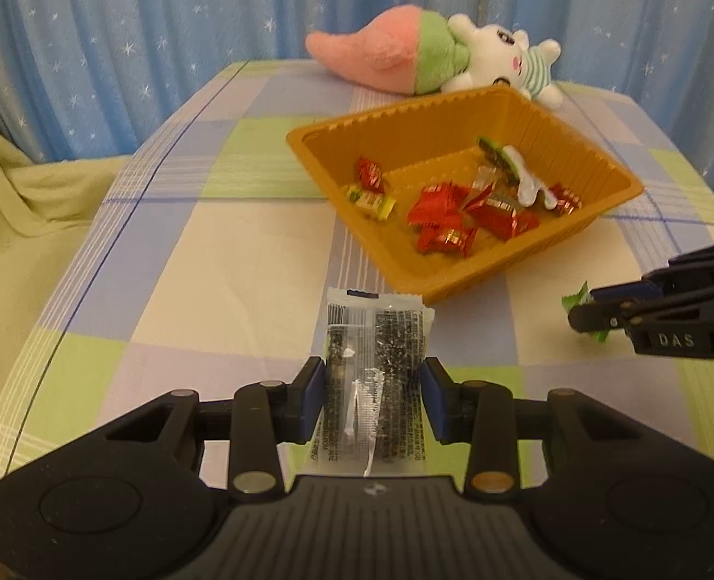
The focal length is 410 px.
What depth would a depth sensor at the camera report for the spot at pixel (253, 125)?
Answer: 49.4 cm.
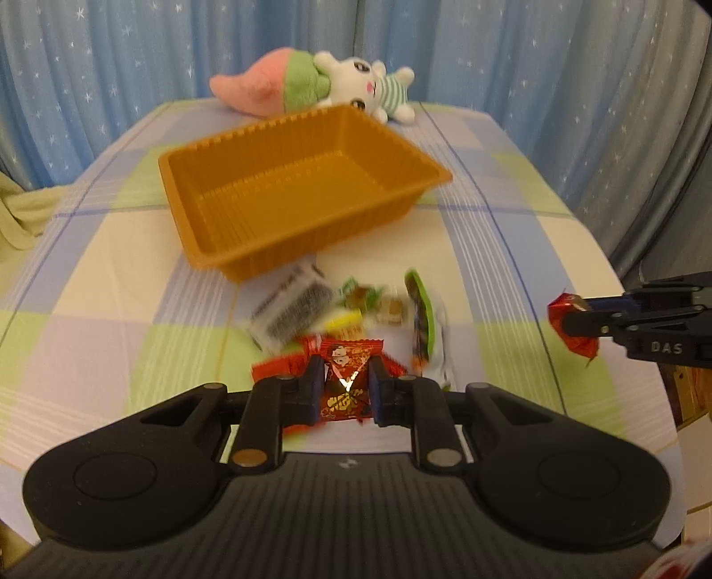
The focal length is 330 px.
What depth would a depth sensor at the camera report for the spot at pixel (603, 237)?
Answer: 103.0 cm.
